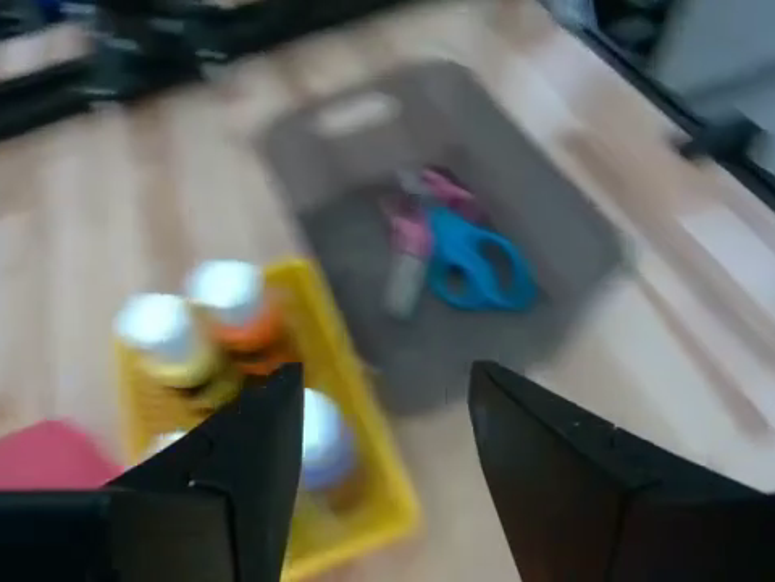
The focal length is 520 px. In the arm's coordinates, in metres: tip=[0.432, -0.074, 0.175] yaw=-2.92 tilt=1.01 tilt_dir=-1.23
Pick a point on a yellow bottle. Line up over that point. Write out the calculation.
Yellow bottle: pixel (188, 382)
Spot straight below the gripper: (437, 558)
Error right in the image ~ -0.105 m
Error up in the image ~ 0.065 m
Image right, in the arm's axes = (cos(yaw), sin(yaw)) = (cos(-2.92), sin(-2.92)) = (-0.976, -0.220)
Image up, in the arm's axes = (-sin(yaw), cos(yaw)) = (0.220, -0.976)
Move = error right * image right + error up * image up = -0.105 * (-0.976, -0.220) + 0.065 * (0.220, -0.976) = (0.117, -0.040) m
Goal = tip + move = (0.432, -0.074) + (0.117, -0.040) = (0.549, -0.114) m
Distance to move = sqrt(0.117**2 + (-0.040)**2) = 0.124 m
Lined up to begin with (within 0.02 m)? 0.124 >= 0.02, so no
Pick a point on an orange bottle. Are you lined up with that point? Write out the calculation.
Orange bottle: pixel (234, 298)
Spot straight below the gripper: (437, 558)
Error right in the image ~ -0.073 m
Error up in the image ~ 0.085 m
Image right, in the arm's axes = (cos(yaw), sin(yaw)) = (cos(-2.92), sin(-2.92)) = (-0.976, -0.220)
Image up, in the arm's axes = (-sin(yaw), cos(yaw)) = (0.220, -0.976)
Move = error right * image right + error up * image up = -0.073 * (-0.976, -0.220) + 0.085 * (0.220, -0.976) = (0.090, -0.067) m
Goal = tip + move = (0.432, -0.074) + (0.090, -0.067) = (0.522, -0.141) m
Distance to move = sqrt(0.090**2 + (-0.067)**2) = 0.112 m
Lined up (within 0.02 m)? 0.112 >= 0.02, so no
